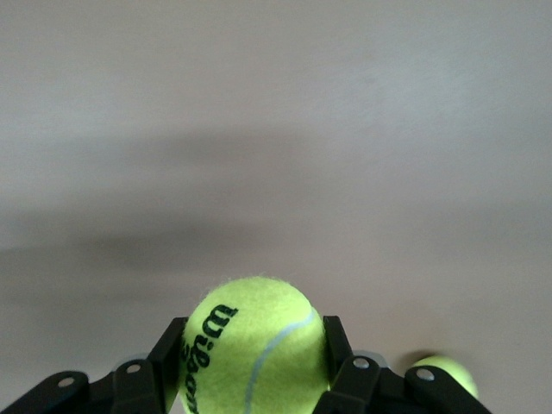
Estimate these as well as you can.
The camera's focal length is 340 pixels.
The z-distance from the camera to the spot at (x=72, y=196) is 36cm.
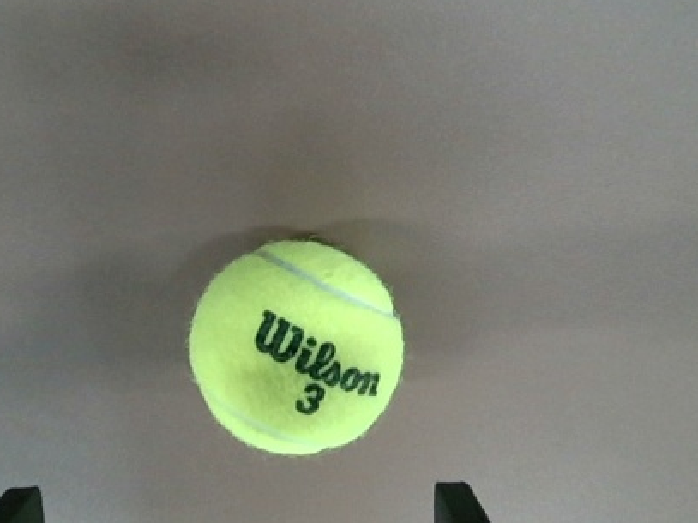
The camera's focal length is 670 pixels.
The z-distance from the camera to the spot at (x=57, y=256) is 24cm.
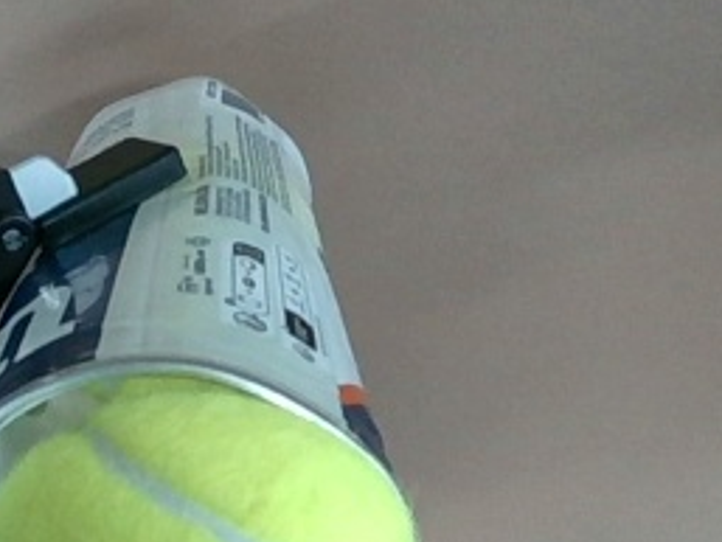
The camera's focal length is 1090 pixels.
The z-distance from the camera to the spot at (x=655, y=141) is 40cm.
